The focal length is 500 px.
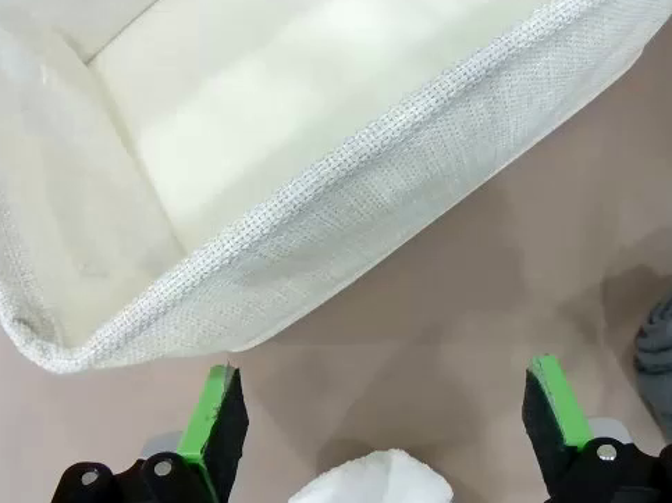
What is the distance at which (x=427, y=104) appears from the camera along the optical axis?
0.354 feet

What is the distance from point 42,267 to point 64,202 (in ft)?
0.136

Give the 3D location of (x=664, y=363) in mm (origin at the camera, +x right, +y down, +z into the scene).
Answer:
(131, 47, 169)

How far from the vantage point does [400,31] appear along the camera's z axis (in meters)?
0.246

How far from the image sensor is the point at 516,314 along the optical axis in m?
0.226

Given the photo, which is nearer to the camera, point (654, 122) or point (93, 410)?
point (654, 122)

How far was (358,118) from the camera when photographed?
247 millimetres

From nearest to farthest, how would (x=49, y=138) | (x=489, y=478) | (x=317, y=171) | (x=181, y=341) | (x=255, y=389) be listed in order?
1. (x=317, y=171)
2. (x=181, y=341)
3. (x=49, y=138)
4. (x=489, y=478)
5. (x=255, y=389)

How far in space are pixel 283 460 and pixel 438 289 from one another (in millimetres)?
117

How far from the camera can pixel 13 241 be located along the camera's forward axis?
0.151m

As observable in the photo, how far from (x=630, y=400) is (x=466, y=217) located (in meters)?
0.124

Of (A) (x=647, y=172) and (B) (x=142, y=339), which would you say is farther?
(A) (x=647, y=172)

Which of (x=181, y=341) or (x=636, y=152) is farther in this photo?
(x=636, y=152)

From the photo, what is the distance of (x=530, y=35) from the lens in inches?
4.09

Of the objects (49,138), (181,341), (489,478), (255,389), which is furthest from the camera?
(255,389)

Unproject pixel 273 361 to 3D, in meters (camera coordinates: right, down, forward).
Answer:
(-0.032, 0.055, 0.247)

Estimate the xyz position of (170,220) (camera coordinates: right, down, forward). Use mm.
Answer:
(-89, -16, 263)

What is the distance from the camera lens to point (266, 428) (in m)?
0.246

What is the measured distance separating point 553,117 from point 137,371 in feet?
0.810

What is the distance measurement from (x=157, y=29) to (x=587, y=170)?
256 millimetres

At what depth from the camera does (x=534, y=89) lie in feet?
0.441

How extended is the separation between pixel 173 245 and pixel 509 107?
7.26 inches

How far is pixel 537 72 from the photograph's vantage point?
4.85 inches
